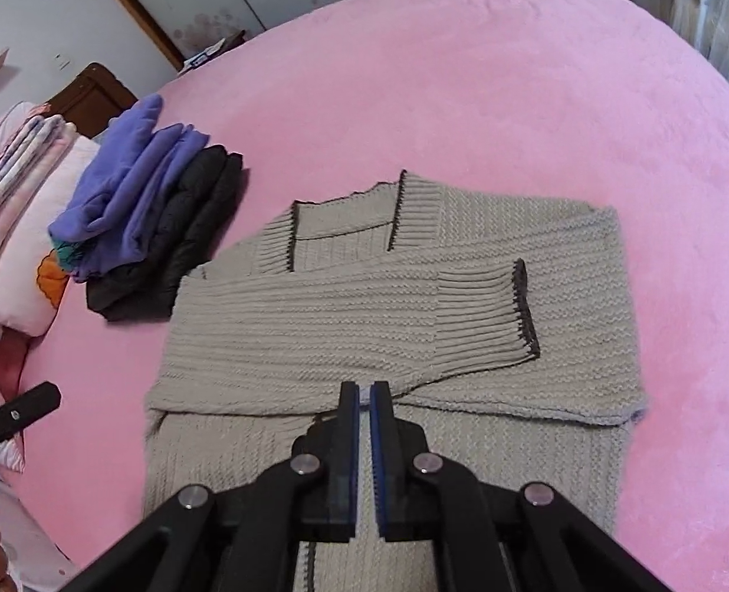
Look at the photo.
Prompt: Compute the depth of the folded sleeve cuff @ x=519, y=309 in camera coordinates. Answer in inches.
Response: about 10.3 in

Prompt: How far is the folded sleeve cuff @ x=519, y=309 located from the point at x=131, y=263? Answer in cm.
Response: about 45.5 cm

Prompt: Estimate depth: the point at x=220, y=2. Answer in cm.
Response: about 144.5 cm

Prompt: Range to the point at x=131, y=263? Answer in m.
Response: about 0.405 m

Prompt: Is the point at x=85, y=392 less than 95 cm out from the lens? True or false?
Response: true

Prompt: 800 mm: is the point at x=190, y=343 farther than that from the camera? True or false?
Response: false

